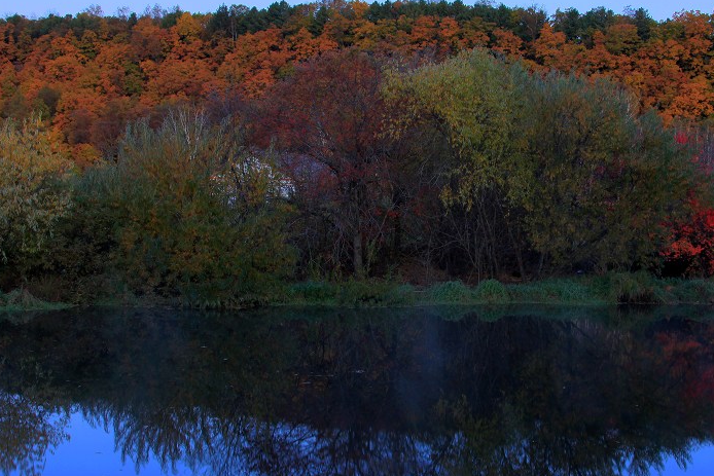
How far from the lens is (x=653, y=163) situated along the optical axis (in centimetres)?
2108

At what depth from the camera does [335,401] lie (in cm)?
1078

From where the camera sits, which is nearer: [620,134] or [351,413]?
[351,413]

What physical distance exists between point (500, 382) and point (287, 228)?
34.4 ft

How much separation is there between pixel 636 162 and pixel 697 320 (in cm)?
420

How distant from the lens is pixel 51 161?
21.3 metres

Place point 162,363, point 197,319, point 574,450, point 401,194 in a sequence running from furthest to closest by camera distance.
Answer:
point 401,194
point 197,319
point 162,363
point 574,450

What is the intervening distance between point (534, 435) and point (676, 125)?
21.2 meters

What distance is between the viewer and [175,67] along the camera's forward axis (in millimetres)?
46038

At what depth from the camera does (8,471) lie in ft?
27.8

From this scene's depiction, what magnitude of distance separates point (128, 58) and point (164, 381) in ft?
128

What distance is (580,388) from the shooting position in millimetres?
11592

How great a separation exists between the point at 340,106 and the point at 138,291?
6509 mm

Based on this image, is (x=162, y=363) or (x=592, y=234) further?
(x=592, y=234)

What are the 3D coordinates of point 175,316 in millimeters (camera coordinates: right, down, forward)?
(-3880, 1675, 19077)

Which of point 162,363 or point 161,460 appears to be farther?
point 162,363

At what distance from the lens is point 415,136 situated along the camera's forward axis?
71.8 feet

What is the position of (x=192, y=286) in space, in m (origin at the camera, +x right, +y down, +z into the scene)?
(-3.71, 1.10, 20.18)

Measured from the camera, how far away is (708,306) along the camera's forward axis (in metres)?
22.0

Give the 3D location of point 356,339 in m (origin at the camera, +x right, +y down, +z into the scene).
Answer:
(-0.01, 1.82, 15.76)

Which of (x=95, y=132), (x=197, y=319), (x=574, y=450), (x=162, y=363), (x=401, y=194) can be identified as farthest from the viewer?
(x=95, y=132)

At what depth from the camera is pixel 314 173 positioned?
22.8 metres

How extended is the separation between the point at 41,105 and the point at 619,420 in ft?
126
